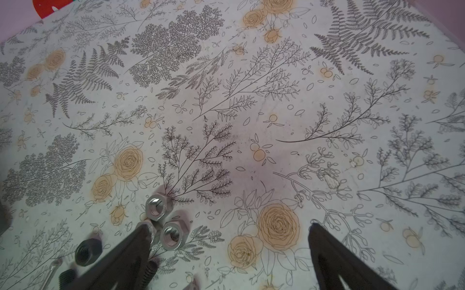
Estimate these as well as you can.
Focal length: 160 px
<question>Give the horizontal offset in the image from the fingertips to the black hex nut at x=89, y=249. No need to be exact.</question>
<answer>left: 6 inches</answer>
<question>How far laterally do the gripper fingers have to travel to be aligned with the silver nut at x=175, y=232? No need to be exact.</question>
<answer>left: 2 inches</answer>
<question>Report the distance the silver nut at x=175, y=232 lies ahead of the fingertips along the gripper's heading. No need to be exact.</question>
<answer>2 inches</answer>
